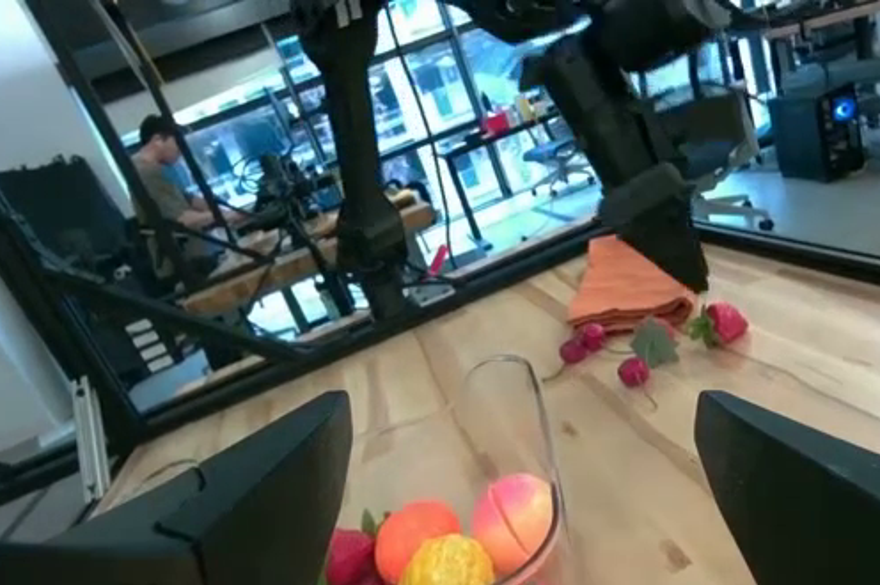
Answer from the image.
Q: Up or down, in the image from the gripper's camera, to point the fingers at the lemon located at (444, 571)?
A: down
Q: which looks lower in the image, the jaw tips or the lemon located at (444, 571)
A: the lemon located at (444, 571)
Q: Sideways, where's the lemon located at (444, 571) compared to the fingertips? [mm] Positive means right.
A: -30
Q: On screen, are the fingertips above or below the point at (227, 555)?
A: above
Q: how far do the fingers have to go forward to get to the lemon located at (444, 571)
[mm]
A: 117
